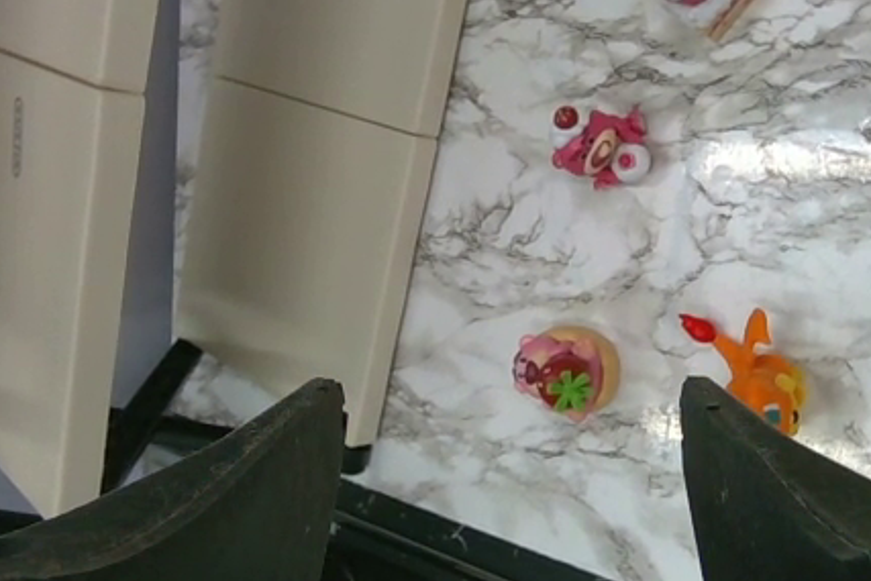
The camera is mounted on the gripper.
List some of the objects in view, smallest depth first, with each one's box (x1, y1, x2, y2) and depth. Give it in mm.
orange toy figurine: [681, 308, 808, 436]; 386 mm
pink toy figurine: [551, 106, 651, 190]; 435 mm
strawberry tart toy: [512, 326, 620, 422]; 448 mm

